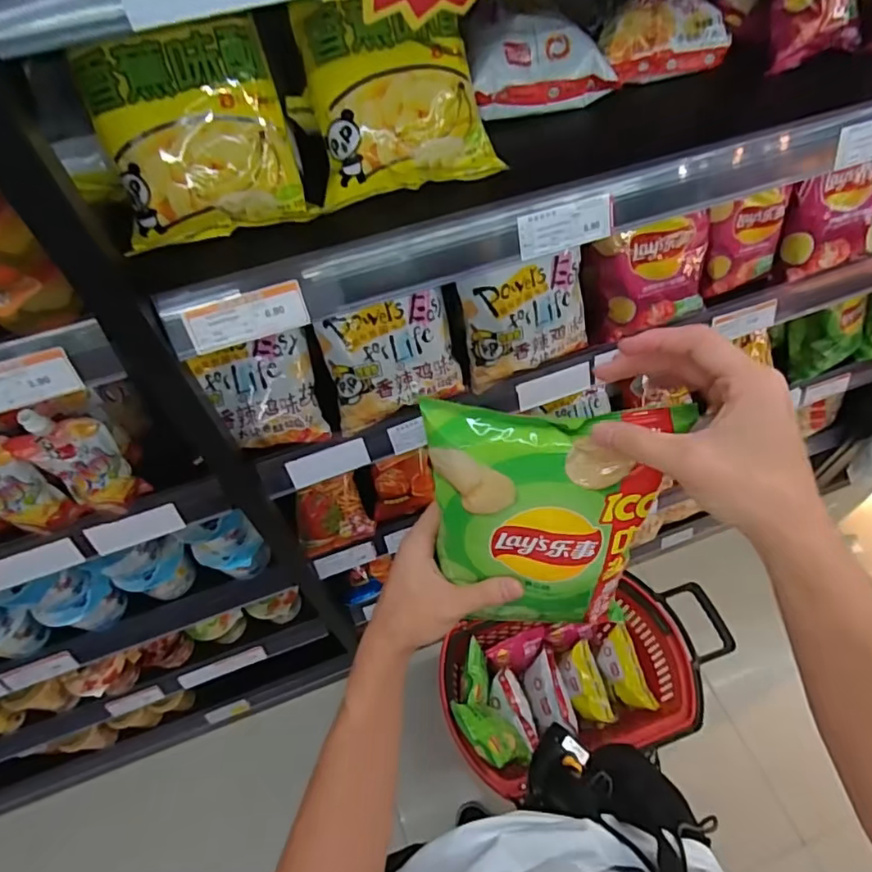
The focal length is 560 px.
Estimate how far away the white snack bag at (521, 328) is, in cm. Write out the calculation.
Edge pixels: (465, 335), (584, 306)
Actual span ≈ 14.1 cm
Apparent span = √((584 - 465)² + (335 - 306)²) = 122 px
Depth = focal length × actual span / apparent span = 560 × 14.1 / 122 = 64.7 cm
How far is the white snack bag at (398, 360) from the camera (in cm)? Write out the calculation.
Edge pixels: (327, 371), (450, 335)
Actual span ≈ 14.6 cm
Apparent span = √((450 - 327)² + (371 - 335)²) = 128 px
Depth = focal length × actual span / apparent span = 560 × 14.6 / 128 = 63.9 cm
